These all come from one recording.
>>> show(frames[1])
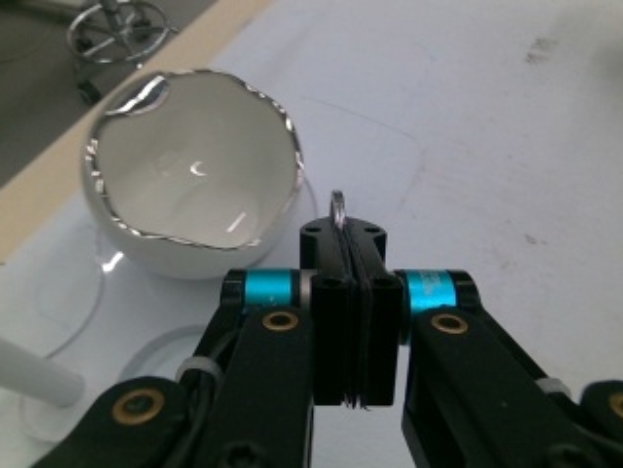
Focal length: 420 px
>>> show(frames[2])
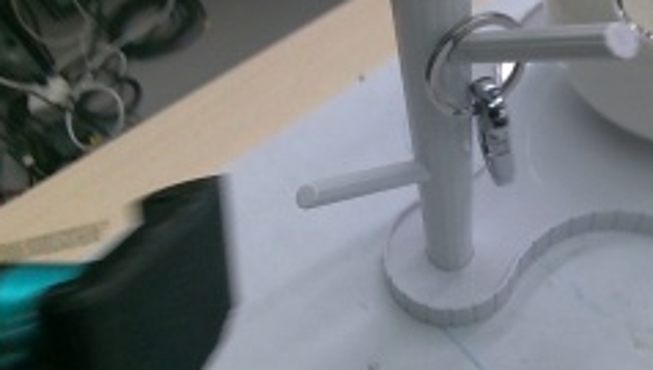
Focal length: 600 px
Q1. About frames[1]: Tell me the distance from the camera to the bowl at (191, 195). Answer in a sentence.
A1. It's 30.9 cm away.

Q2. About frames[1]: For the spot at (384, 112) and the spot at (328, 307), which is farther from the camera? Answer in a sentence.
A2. The more distant is the spot at (384, 112).

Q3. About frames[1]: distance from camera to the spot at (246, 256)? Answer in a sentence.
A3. Its depth is about 24.5 cm.

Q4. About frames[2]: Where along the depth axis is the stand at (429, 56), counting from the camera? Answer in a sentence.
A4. The camera is 15.3 cm from the stand at (429, 56).

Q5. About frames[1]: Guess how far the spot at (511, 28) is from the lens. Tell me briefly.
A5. Looks like 47.6 cm.

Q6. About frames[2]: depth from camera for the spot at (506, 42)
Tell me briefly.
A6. Somewhere near 12.7 cm.

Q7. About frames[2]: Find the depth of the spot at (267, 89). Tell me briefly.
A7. Looks like 37.2 cm.

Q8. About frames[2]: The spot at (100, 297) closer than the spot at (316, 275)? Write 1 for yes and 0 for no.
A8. 1

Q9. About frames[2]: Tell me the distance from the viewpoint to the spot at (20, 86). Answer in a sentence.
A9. That's 136.7 cm.

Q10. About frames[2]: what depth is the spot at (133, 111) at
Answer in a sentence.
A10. Its depth is about 135.2 cm.

